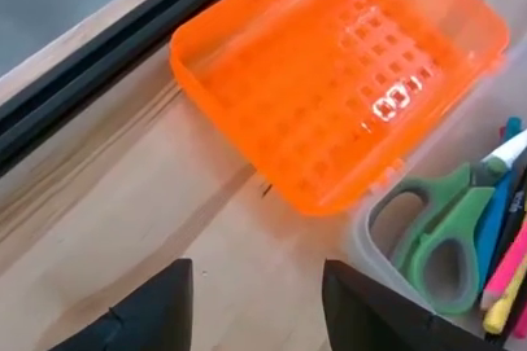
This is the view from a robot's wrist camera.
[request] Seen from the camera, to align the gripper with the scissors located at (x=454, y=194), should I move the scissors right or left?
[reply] left
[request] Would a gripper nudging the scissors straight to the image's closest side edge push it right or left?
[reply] right
